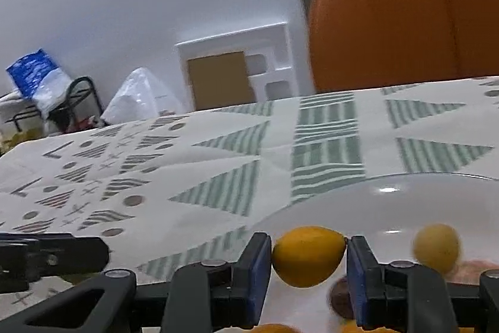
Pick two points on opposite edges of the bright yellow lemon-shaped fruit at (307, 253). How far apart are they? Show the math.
Real size ~ 2.0 cm
Endpoints: (296, 287), (316, 226)
Size in the image = sqrt((316 - 296)**2 + (287 - 226)**2) = 64 px
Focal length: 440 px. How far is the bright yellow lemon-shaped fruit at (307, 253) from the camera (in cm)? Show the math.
Depth = focal length * real size / size in the image = 440 * 2.0 / 64 = 13.8 cm
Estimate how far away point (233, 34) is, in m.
1.679
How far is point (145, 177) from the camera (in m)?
0.391
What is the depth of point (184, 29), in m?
1.718
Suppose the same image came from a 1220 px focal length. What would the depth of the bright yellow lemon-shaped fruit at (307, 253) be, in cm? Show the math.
Depth = focal length * real size / size in the image = 1220 * 2.0 / 64 = 38.1 cm
